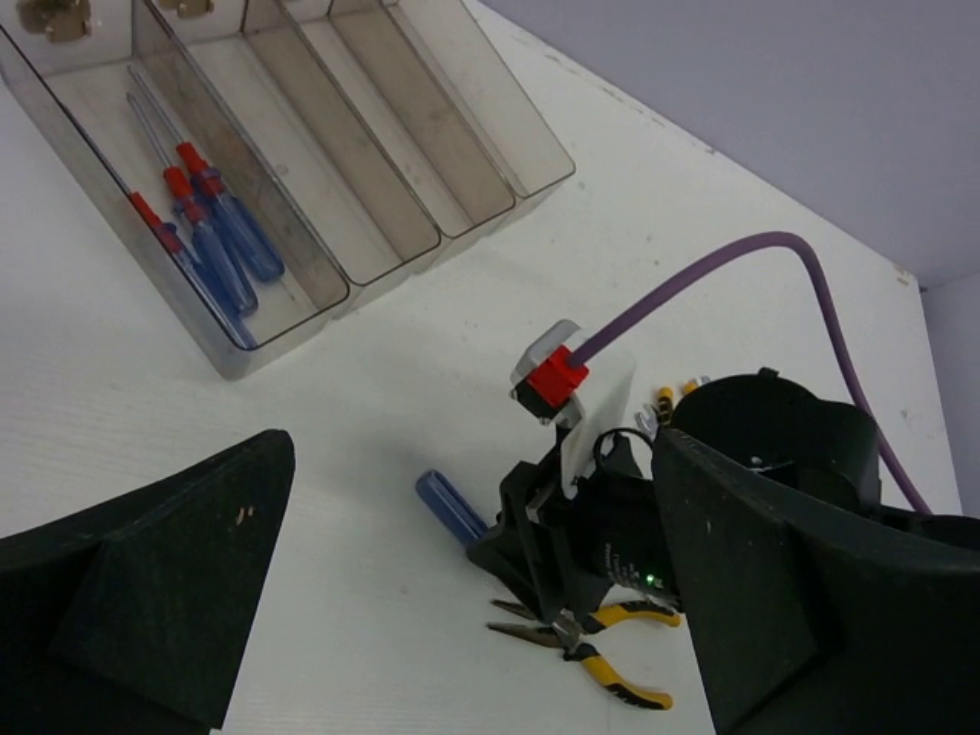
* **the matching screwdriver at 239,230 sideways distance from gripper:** 15.5cm left
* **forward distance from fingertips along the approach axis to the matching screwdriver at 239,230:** 22.7cm
